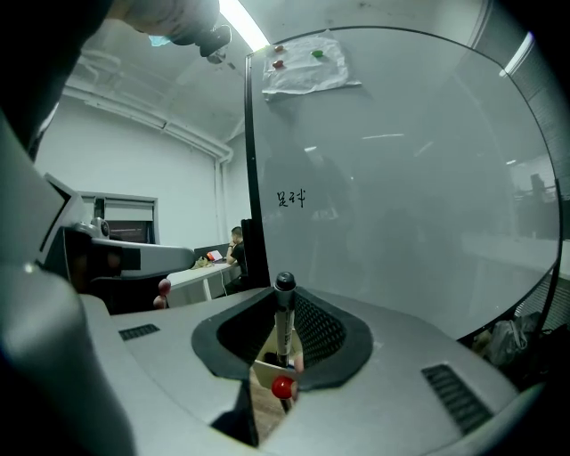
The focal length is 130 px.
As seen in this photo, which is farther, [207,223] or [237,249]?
[207,223]

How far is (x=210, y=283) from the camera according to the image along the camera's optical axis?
2.11 m

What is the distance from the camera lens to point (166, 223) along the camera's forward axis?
1.59 m

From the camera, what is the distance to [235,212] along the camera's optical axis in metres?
2.56

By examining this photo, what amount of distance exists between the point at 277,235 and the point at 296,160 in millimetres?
130

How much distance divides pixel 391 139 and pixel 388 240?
0.16m

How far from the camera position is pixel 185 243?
182.0 centimetres

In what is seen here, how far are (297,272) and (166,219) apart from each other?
225.0 cm

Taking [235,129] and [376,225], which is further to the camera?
[235,129]

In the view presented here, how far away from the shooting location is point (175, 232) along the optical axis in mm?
1704

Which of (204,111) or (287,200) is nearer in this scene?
(287,200)

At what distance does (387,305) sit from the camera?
0.540 feet

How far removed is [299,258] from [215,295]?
265.6 cm

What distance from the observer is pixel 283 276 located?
99 mm

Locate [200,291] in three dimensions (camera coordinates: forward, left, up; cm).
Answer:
(190.0, 141.5, -112.9)

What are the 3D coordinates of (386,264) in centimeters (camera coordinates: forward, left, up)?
(16.9, -15.1, -5.9)

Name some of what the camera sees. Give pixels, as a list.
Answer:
- whiteboard marker (283, 325)

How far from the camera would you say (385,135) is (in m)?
0.16
